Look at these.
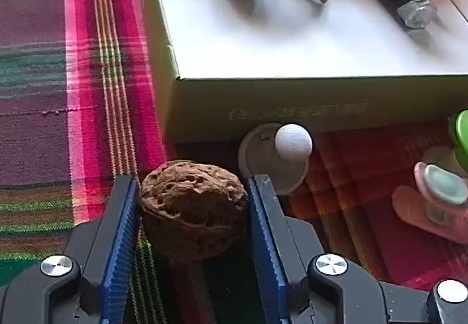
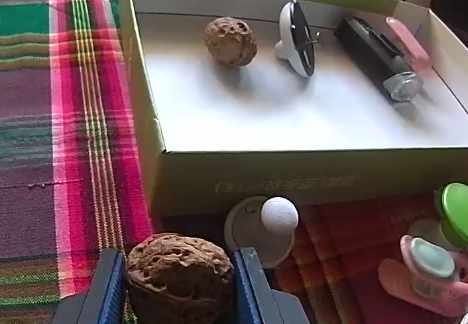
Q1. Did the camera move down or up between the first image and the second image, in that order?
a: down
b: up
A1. b

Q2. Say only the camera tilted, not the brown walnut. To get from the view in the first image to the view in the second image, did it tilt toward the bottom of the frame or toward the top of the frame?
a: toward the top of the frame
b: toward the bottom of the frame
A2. a

